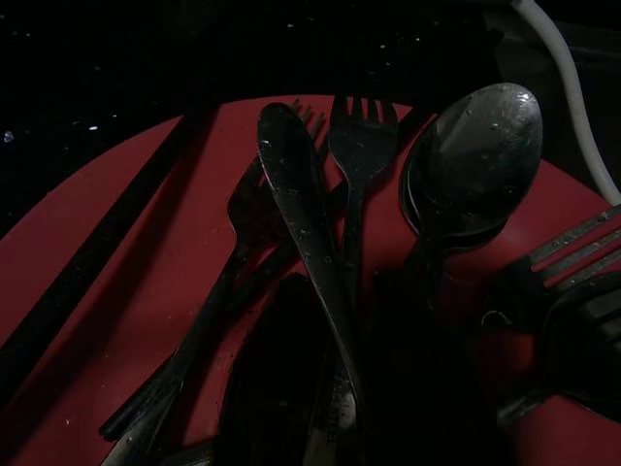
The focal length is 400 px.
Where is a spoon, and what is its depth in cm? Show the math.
Position in the image: (473, 164)
Edge pixels: (410, 255), (525, 89)
Size in the image = √((525 − 410)² + (255 − 89)²) = 202 px
True size ≈ 6.0 cm
Depth = focal length × true size / size in the image = 400 × 6.0 / 202 = 11.9 cm
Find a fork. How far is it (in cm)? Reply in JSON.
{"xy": [525, 288], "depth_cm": 11.6}
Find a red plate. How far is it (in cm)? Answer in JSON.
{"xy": [137, 311], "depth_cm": 11.4}
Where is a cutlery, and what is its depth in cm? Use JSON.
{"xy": [42, 324], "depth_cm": 10.0}
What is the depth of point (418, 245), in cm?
11.9
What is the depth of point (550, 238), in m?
0.12
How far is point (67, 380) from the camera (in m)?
0.10
